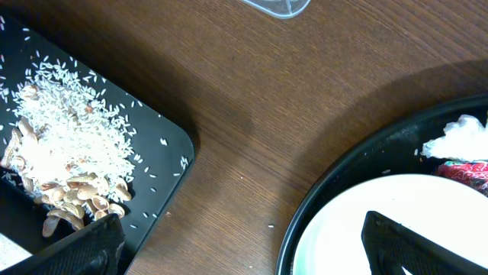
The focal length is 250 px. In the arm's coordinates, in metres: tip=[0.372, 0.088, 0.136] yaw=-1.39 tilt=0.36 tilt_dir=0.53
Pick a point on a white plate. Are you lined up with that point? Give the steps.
White plate: at (431, 203)
Where the gripper would land: (262, 156)
Offset right in the image ~ 0.149 m
Offset up in the image ~ -0.035 m
Image right, in the arm's axes = (cos(yaw), sin(yaw)) = (cos(-1.39), sin(-1.39)) = (0.180, -0.984)
Image up, in the arm's axes = (-sin(yaw), cos(yaw)) = (0.984, 0.180)
Move = offset right * image right + offset up * image up = 0.149 * (0.180, -0.984) + (-0.035) * (0.984, 0.180) = (-0.008, -0.153) m
Goal = tip + move = (0.372, 0.088) + (-0.008, -0.153) = (0.364, -0.065) m
Distance to move = sqrt((-0.008)**2 + (-0.153)**2) = 0.153 m
Lined up (within 0.02 m)? 0.153 >= 0.02, so no
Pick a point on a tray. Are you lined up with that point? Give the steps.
Tray: at (26, 48)
Where the gripper would land: (262, 156)
Offset right in the image ~ -0.237 m
Offset up in the image ~ 0.101 m
Image right, in the arm's axes = (cos(yaw), sin(yaw)) = (cos(-1.39), sin(-1.39)) = (0.180, -0.984)
Image up, in the arm's axes = (-sin(yaw), cos(yaw)) = (0.984, 0.180)
Move = offset right * image right + offset up * image up = -0.237 * (0.180, -0.984) + 0.101 * (0.984, 0.180) = (0.057, 0.251) m
Goal = tip + move = (0.372, 0.088) + (0.057, 0.251) = (0.429, 0.339) m
Distance to move = sqrt(0.057**2 + 0.251**2) = 0.257 m
Lined up (within 0.02 m)? 0.257 >= 0.02, so no
